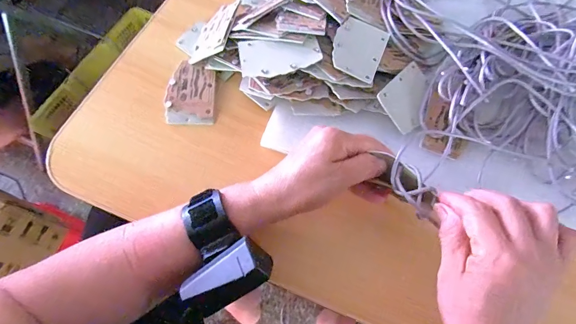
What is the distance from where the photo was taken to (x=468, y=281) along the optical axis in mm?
230

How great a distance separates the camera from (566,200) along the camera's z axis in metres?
0.352

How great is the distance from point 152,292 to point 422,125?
307 millimetres

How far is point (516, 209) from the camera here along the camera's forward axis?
0.791 ft

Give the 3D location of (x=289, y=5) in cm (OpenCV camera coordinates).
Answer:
(0.1, -18.5, 40.6)

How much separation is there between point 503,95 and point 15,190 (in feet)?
4.187

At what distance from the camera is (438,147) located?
360 millimetres

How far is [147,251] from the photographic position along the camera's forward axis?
274 millimetres

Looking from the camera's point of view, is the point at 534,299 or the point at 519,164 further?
the point at 519,164

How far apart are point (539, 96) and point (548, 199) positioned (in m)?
0.120

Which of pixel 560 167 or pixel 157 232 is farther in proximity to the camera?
pixel 560 167

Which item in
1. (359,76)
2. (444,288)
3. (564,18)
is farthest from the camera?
(564,18)

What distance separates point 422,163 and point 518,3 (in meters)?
0.291

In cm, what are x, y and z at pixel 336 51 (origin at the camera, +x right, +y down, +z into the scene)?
(5.2, -11.8, 36.8)

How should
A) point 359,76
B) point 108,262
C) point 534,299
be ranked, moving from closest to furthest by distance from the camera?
point 534,299, point 108,262, point 359,76

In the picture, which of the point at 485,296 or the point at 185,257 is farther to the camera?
the point at 185,257

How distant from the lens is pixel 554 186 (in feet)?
1.165

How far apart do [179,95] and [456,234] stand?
0.311 metres

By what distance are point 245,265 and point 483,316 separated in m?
0.160

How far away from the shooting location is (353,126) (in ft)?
1.205

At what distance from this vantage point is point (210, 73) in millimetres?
399

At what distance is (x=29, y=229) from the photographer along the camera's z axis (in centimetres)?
63.8

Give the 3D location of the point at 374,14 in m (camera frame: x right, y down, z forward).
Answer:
(0.103, -0.175, 0.407)
